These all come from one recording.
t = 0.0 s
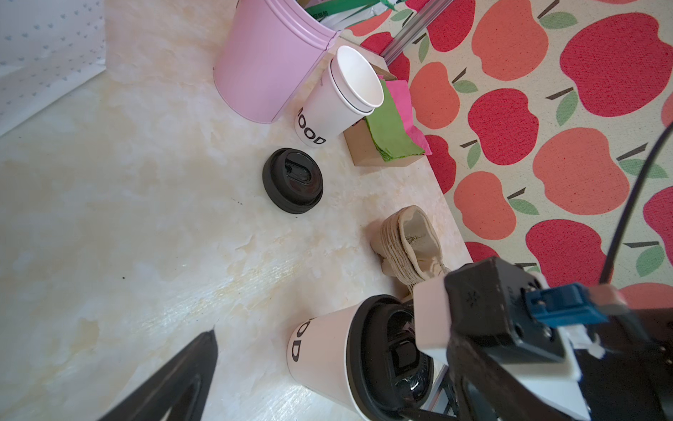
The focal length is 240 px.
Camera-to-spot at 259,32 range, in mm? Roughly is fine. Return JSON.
{"value_mm": 242}
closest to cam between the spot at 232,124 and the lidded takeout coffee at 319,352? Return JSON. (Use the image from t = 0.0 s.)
{"value": "lidded takeout coffee at 319,352"}
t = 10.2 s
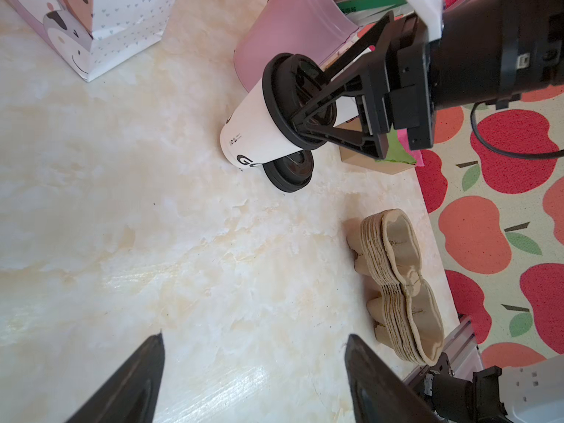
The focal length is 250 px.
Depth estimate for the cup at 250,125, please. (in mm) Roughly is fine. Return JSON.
{"value_mm": 243}
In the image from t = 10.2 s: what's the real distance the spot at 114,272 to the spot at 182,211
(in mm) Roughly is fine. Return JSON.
{"value_mm": 85}
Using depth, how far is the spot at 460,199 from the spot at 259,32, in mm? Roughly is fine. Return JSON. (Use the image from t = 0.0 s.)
{"value_mm": 687}
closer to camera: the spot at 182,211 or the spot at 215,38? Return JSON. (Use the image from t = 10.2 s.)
{"value": "spot at 182,211"}
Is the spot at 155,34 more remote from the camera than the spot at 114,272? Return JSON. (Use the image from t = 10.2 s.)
{"value": true}
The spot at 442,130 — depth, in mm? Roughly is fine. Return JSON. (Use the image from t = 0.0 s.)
{"value_mm": 734}
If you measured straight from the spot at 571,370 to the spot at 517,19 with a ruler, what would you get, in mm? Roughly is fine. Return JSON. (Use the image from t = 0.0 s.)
{"value_mm": 771}
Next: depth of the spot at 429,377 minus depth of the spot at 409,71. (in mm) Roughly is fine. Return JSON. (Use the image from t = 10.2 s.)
{"value_mm": 341}
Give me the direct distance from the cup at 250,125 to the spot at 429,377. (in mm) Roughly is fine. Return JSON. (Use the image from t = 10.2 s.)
{"value_mm": 527}
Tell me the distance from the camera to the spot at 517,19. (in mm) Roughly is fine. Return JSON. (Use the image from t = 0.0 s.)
{"value_mm": 577}
